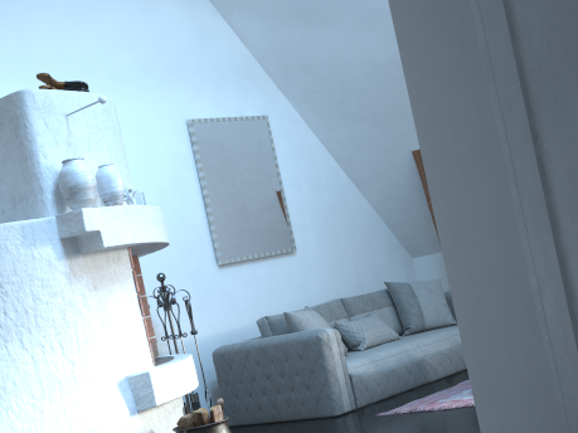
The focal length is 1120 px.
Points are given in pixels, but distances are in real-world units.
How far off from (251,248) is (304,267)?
70 cm

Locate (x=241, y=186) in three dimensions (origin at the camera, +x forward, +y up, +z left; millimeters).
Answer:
(9254, 241, 397)

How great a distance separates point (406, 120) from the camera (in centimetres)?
969

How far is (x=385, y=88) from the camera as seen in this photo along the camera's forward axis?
9.51 m

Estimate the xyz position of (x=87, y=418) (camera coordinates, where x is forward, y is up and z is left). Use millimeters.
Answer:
(5776, -1065, 1062)

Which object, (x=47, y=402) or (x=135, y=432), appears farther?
(x=135, y=432)

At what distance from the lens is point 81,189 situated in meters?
5.97

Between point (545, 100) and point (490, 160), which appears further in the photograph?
point (490, 160)

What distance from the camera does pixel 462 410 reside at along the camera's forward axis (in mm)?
6735

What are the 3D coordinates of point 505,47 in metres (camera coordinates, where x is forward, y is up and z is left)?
(1.83, 0.26, -0.34)

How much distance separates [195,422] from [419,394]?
2.37 m

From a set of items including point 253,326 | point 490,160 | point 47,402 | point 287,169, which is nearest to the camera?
point 490,160

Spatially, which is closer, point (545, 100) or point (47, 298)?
point (545, 100)

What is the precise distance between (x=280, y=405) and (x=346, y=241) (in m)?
2.63

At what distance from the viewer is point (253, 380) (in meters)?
8.07

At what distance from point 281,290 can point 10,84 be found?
9.71ft

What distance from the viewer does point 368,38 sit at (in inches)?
362

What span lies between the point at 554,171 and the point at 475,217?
1.79ft

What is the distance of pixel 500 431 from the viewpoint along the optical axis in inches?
94.9

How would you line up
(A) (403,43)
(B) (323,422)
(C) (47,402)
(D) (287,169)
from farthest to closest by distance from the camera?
(D) (287,169) > (B) (323,422) > (C) (47,402) > (A) (403,43)

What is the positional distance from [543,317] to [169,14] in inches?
296

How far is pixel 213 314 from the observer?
8758mm

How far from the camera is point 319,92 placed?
9.80 m
